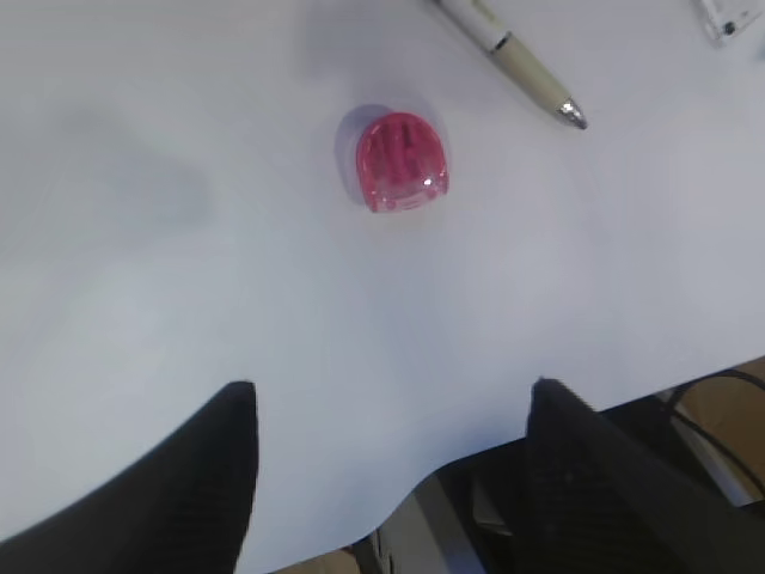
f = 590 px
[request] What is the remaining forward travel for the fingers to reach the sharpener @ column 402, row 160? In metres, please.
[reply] 0.14
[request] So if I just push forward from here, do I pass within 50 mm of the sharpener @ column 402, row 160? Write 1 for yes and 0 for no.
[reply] 1
